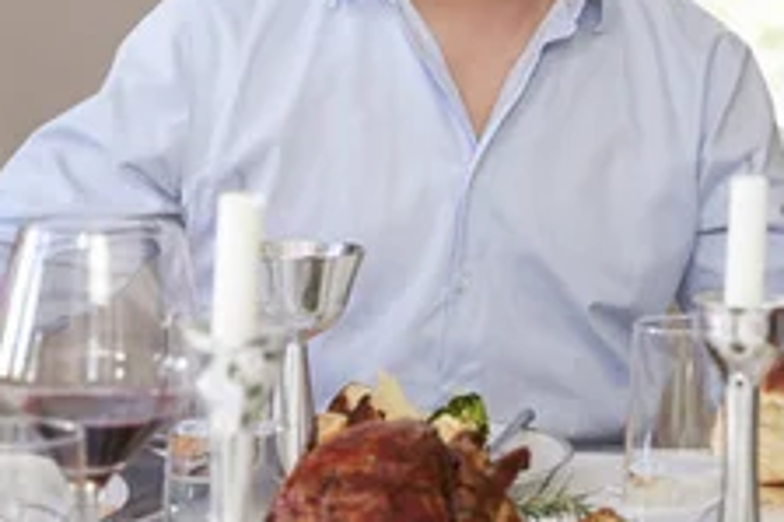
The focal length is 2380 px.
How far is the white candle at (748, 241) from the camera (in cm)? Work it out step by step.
Opposite edges: (747, 172), (744, 308)
Physical size ~ 7.1 cm
Apparent size = sqrt((747 - 744)**2 + (308 - 172)**2) = 136 px
Depth = focal length * physical size / apparent size = 2380 * 7.1 / 136 = 124.2 cm
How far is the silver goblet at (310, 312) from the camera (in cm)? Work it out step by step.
Opposite edges: (289, 241), (289, 471)
Physical size ~ 15.3 cm
Apparent size = 471 - 241 = 230 px
Depth = focal length * physical size / apparent size = 2380 * 15.3 / 230 = 158.3 cm
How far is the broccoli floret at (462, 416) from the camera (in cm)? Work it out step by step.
Opposite edges: (426, 419), (490, 419)
Physical size ~ 4.6 cm
Apparent size = 490 - 426 = 64 px
Depth = focal length * physical size / apparent size = 2380 * 4.6 / 64 = 171.1 cm
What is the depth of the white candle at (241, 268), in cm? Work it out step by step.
Opposite edges: (242, 191), (232, 346)
Physical size ~ 7.4 cm
Apparent size = sqrt((242 - 232)**2 + (346 - 191)**2) = 155 px
Depth = focal length * physical size / apparent size = 2380 * 7.4 / 155 = 113.6 cm
